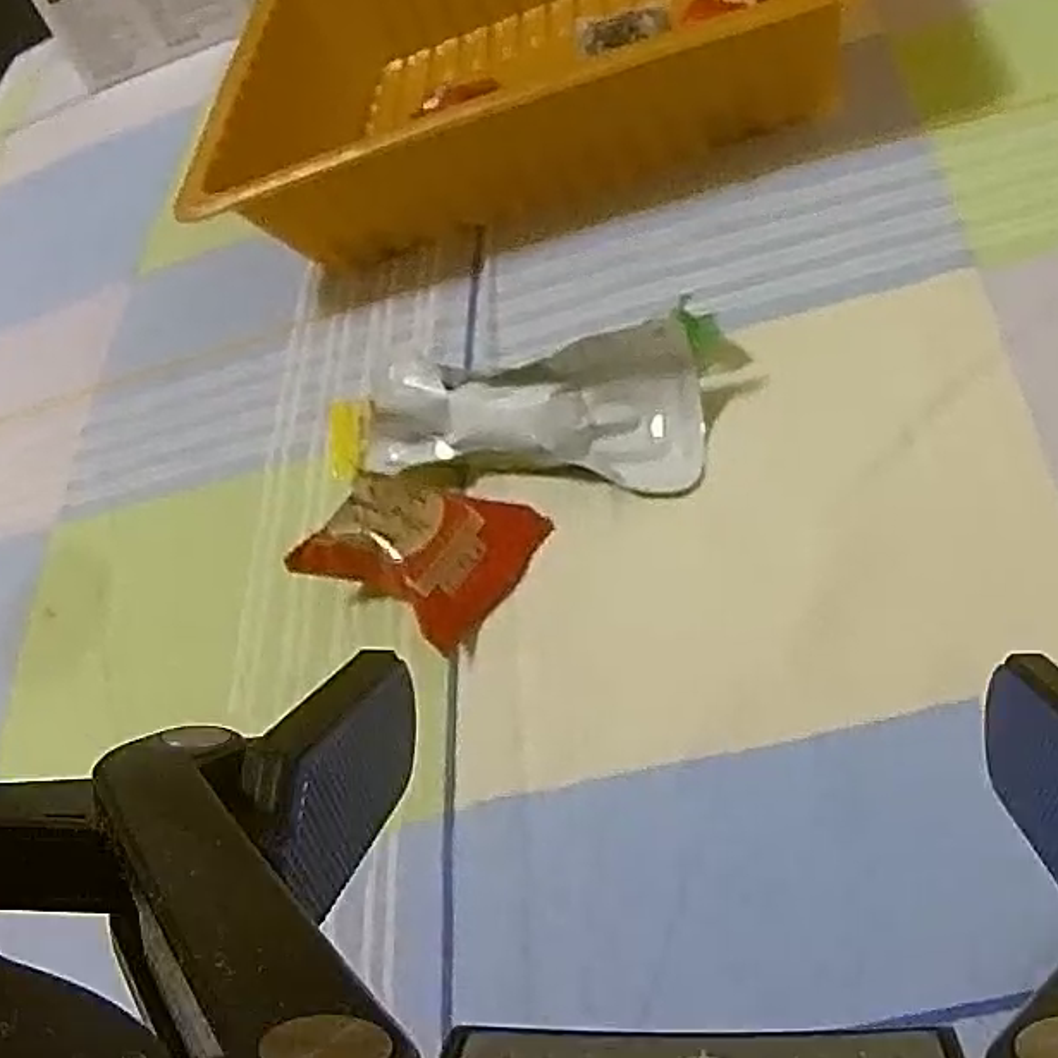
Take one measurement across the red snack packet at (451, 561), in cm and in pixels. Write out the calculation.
Real span ≈ 5.4 cm
Endpoints: (343, 503), (510, 593)
Span in pixels = √((510 - 343)² + (593 - 503)²) = 190 px
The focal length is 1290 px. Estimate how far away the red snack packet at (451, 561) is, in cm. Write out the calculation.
Distance from the camera = focal length · real span / span in pixels = 1290 · 5.4 / 190 = 36.7 cm
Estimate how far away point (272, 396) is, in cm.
45.7
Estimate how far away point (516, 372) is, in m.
0.380
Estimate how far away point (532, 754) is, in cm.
31.8
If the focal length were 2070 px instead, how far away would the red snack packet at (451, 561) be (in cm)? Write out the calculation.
Distance from the camera = focal length · real span / span in pixels = 2070 · 5.4 / 190 = 58.8 cm
